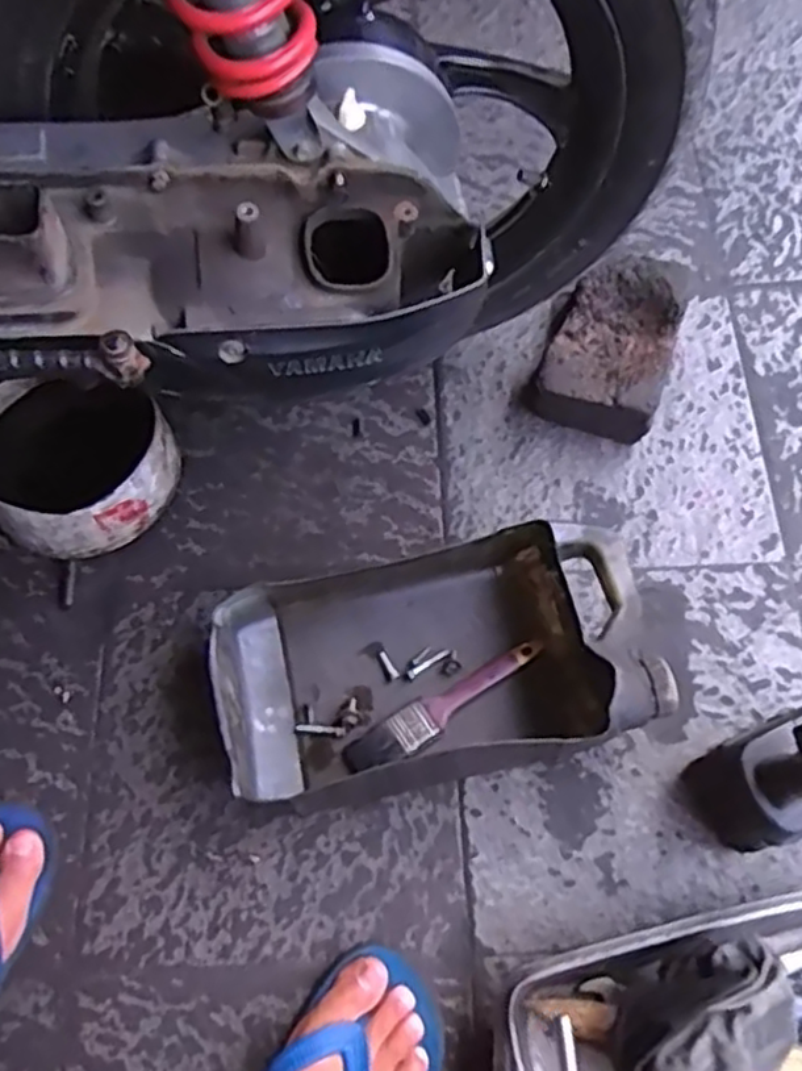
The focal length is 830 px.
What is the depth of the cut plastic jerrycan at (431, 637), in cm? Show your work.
Edges: (215, 713), (640, 616)
Real size ≈ 34.7 cm
Size in pixels = √((640 − 215)² + (713 − 616)²) = 436 px
Depth = focal length × real size ÷ size in pixels = 830 × 34.7 ÷ 436 = 66.1 cm
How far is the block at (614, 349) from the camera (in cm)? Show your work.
Edges: (638, 255), (579, 431)
Real size ≈ 17.6 cm
Size in pixels = √((638 − 579)² + (431 − 255)²) = 186 px
Depth = focal length × real size ÷ size in pixels = 830 × 17.6 ÷ 186 = 78.5 cm
